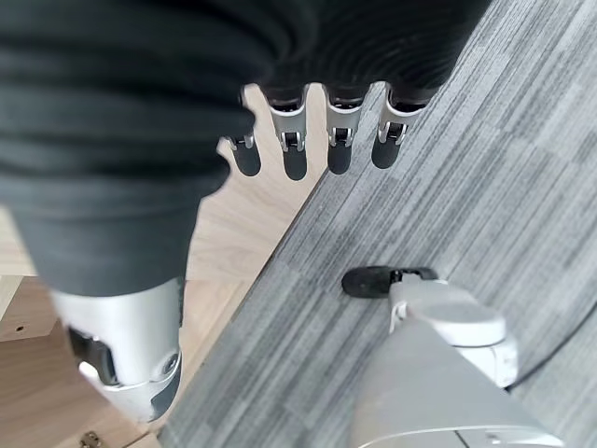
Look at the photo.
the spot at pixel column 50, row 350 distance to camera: 62 centimeters
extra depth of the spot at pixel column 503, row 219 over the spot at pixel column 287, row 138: 40 centimeters
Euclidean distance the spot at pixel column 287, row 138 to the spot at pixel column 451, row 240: 53 centimeters
